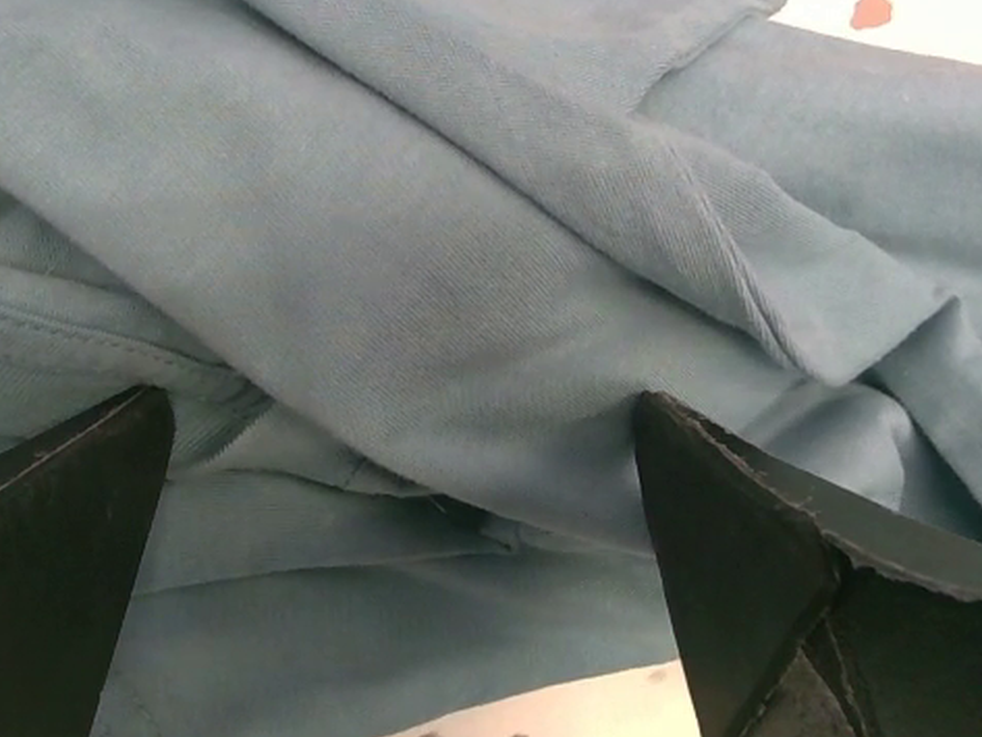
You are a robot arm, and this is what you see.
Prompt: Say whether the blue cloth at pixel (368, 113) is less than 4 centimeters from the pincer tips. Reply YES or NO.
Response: NO.

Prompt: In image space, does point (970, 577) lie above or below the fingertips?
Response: Below.

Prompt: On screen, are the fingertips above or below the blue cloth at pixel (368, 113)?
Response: Below.

